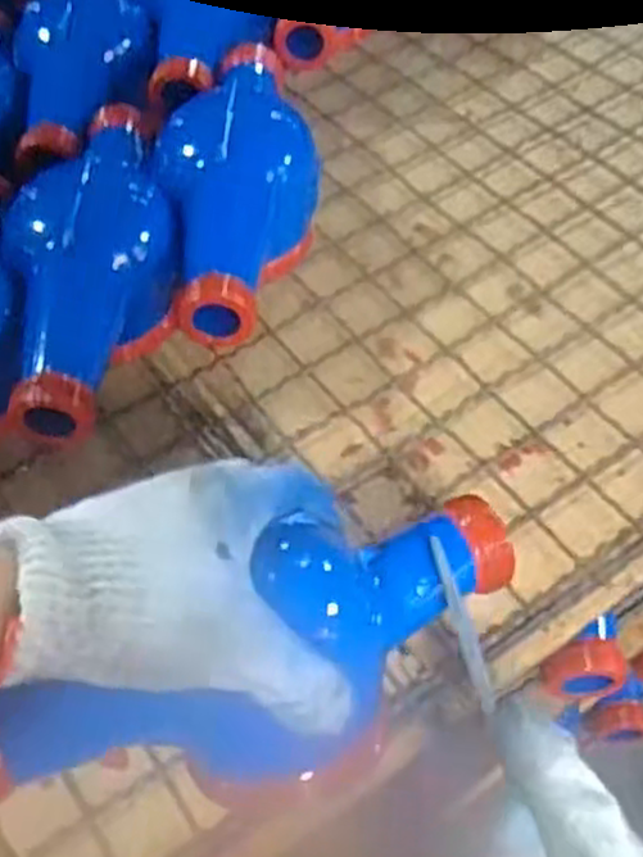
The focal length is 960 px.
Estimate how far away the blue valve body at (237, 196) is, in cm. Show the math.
Endpoints: (220, 80), (253, 331)
True size ~ 14.1 cm
Size in pixels = sqrt((253 - 220)**2 + (331 - 80)**2) = 253 px
Depth = focal length * true size / size in pixels = 960 * 14.1 / 253 = 53.5 cm
